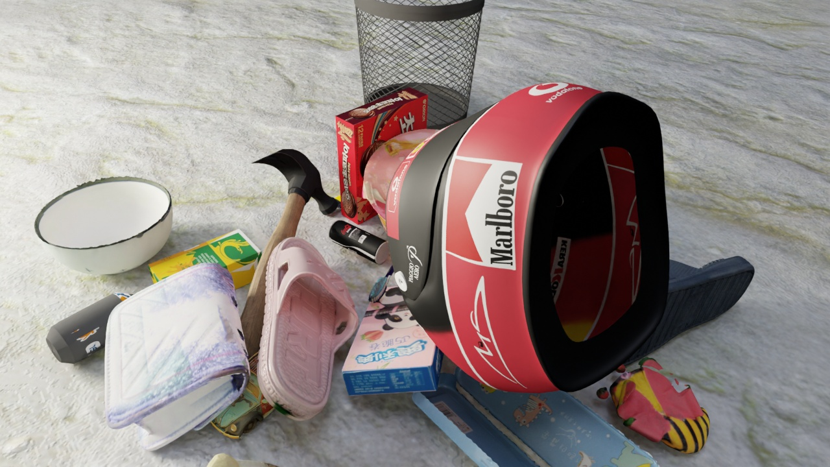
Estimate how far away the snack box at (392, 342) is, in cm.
61.0
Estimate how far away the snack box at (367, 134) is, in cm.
82.5
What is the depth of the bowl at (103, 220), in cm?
74.0
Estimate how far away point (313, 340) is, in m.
0.57
